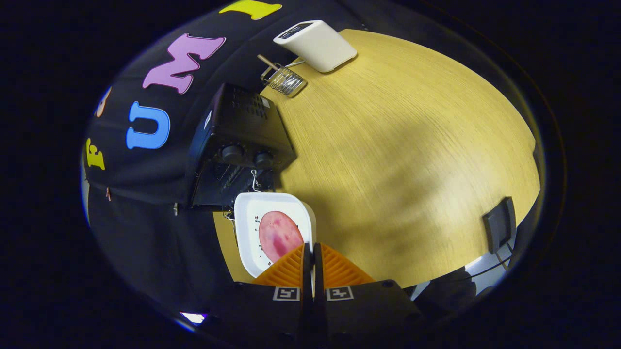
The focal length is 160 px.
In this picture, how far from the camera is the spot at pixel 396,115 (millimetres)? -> About 221 millimetres from the camera.
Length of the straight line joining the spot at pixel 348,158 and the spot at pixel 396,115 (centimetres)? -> My estimate is 12.4 centimetres.
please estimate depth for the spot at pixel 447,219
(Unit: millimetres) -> Approximately 168 millimetres.
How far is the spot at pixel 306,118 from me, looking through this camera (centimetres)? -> It's 34.1 centimetres away.
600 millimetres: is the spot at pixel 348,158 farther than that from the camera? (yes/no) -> No
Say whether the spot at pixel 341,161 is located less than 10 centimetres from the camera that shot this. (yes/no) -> No
